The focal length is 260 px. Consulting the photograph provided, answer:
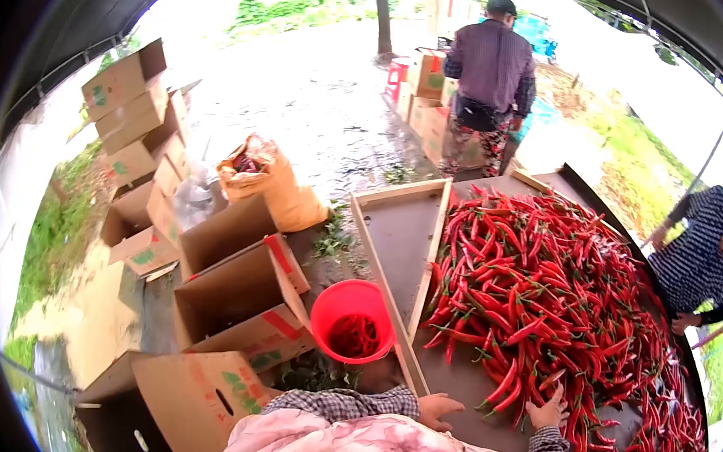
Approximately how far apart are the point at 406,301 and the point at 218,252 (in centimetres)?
85.6

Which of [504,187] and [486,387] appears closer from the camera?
[486,387]

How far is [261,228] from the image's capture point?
1059mm

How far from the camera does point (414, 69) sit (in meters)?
1.84

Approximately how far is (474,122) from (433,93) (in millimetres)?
818

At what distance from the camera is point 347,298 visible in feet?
4.06

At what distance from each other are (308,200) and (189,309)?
0.86m

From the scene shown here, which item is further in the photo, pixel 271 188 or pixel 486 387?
pixel 271 188

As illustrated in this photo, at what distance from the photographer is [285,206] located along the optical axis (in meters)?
1.32

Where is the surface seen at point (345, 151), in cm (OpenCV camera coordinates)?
(-14.5, -63.4, 217.3)

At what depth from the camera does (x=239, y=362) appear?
0.68 meters

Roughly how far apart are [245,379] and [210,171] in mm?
1060

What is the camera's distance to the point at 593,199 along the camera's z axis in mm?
935

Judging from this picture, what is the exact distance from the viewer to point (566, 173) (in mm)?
1045

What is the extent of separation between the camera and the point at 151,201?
117.6 centimetres

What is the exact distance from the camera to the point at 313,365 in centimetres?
112.9

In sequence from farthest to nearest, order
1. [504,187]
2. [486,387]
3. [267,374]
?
[267,374] → [504,187] → [486,387]

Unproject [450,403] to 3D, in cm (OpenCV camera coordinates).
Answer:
(16.6, 34.5, 40.6)

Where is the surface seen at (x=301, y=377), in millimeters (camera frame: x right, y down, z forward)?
(-300, 711, 1082)

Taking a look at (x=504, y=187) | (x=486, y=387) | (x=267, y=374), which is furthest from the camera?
(x=267, y=374)

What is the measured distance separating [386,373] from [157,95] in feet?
6.88

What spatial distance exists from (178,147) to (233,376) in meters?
1.85
